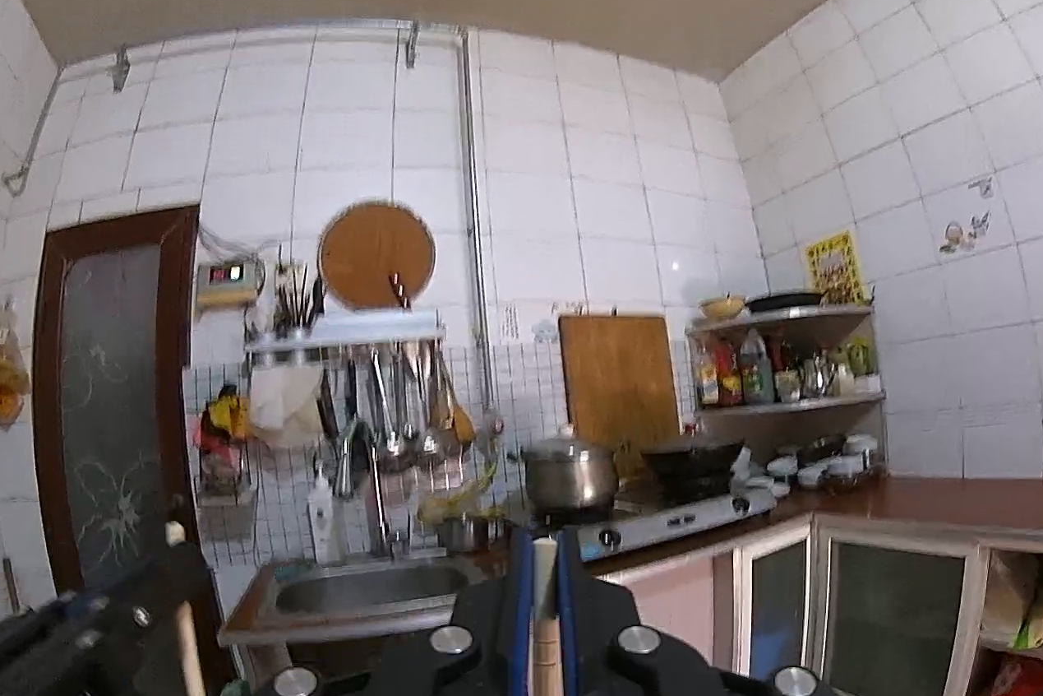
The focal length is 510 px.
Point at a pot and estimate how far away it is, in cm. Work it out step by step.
Position in the image: (569, 475)
Edges: (524, 472), (613, 466)
Apparent size = √((613 - 524)² + (472 - 466)²) = 89 px
Actual size ≈ 22.6 cm
Distance from the camera = focal length × actual size / apparent size = 510 × 22.6 / 89 = 129.5 cm
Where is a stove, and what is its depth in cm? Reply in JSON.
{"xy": [674, 526], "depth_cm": 121.0}
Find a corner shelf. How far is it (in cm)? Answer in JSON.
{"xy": [791, 406], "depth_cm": 160.0}
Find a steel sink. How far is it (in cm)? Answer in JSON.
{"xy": [367, 586], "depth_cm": 109.4}
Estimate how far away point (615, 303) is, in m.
1.792
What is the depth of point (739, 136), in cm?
209.9
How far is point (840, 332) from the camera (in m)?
1.693
